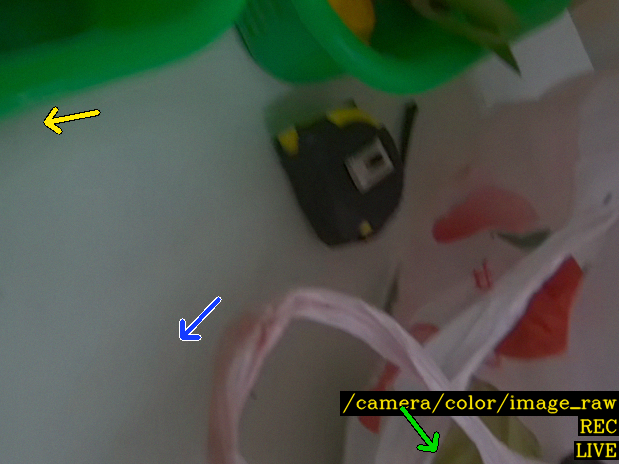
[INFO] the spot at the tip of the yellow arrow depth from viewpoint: 260 mm
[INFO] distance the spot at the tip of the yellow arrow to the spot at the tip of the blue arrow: 115 mm
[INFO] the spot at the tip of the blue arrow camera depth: 288 mm
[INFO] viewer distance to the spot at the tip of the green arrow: 208 mm
